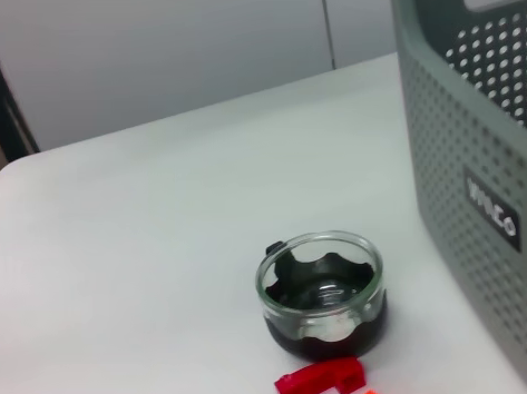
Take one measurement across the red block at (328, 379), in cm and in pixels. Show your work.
Physical span ≈ 4.9 cm
Edges: (277, 391), (363, 372)
Apparent span = sqrt((363 - 277)^2 + (391 - 372)^2) = 88 px
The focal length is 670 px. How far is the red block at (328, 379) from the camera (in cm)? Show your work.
Depth = focal length * physical span / apparent span = 670 * 4.9 / 88 = 37.3 cm
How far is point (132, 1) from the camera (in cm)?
76.3
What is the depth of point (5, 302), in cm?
50.7
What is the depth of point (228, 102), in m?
0.723
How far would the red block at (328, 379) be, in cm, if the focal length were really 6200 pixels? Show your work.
Depth = focal length * physical span / apparent span = 6200 * 4.9 / 88 = 345.2 cm
